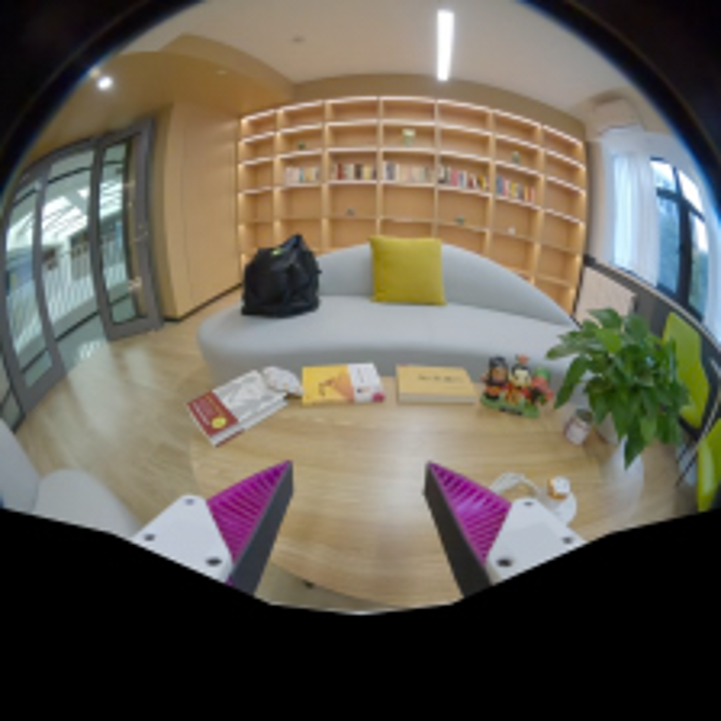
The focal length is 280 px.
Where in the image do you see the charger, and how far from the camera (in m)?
(558,487), 0.340 m

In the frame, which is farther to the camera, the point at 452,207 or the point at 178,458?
the point at 452,207

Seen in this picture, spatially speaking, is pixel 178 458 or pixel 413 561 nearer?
pixel 413 561

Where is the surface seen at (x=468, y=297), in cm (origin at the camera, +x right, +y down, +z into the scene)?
(60.6, -34.8, 148.4)

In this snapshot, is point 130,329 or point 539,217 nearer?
point 130,329

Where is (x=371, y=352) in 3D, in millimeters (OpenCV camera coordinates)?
(42, -27, 1077)

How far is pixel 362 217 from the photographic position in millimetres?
2599

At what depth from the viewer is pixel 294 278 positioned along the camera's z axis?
1.187 m

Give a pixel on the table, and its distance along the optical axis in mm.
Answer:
(355,484), 472 mm

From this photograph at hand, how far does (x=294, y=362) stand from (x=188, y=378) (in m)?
0.883

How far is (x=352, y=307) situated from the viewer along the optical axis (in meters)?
1.382

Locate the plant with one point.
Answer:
[622, 381]

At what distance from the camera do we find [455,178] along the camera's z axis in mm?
2281

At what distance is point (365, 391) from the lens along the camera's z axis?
2.251ft

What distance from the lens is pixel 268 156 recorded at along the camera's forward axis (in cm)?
224.3

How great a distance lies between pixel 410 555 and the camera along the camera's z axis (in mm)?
350

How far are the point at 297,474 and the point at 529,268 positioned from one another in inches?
117.58

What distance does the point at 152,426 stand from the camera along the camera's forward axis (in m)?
1.093

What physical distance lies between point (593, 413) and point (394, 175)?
2.774 m

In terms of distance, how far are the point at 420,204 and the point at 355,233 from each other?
0.751 metres
